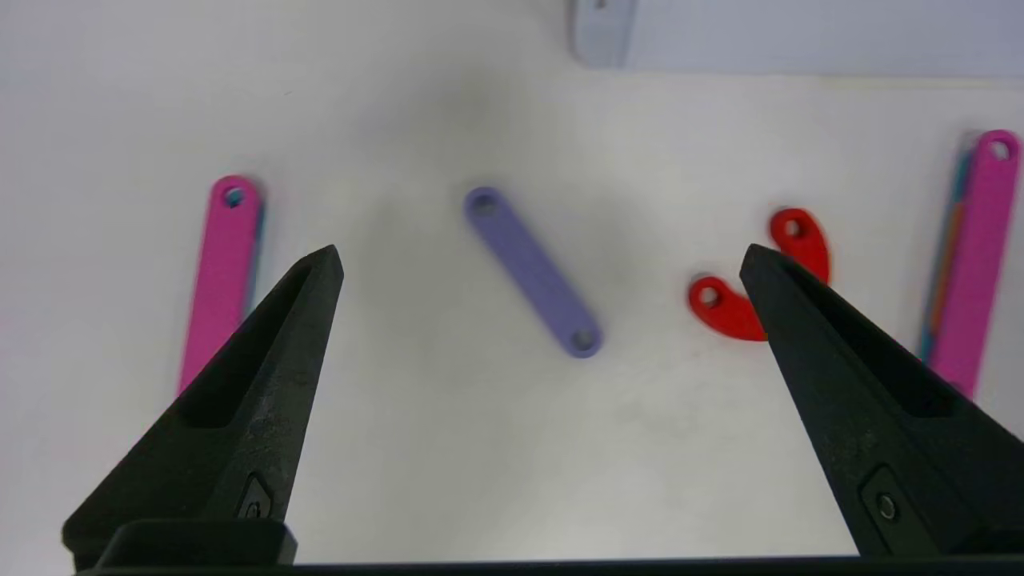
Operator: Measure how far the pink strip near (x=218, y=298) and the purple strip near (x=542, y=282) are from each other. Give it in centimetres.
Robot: 13.5 centimetres
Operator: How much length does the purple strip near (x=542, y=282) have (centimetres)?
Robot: 8.9 centimetres
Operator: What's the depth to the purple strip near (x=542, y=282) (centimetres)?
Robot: 22.4 centimetres
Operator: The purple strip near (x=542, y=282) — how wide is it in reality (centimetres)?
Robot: 1.7 centimetres
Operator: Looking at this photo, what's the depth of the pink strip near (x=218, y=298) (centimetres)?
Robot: 21.1 centimetres
